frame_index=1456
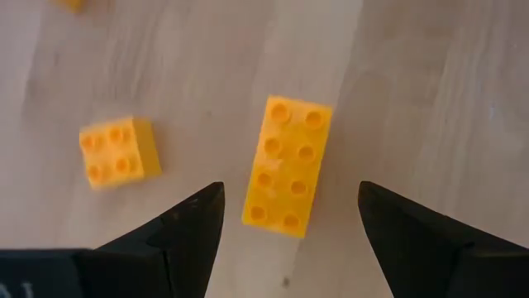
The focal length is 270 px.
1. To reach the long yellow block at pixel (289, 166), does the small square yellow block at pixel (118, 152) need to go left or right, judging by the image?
right
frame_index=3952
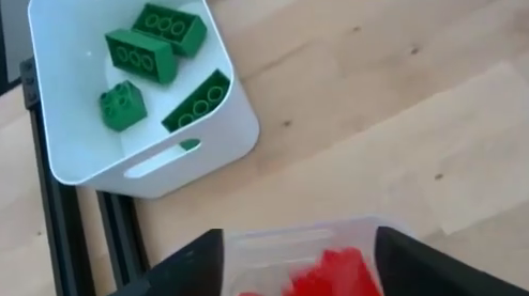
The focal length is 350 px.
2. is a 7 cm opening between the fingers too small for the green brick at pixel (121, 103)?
No
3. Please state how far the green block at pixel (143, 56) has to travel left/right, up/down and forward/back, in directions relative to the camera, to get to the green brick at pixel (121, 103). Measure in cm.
left 1.8 / down 4.3 / back 0.4
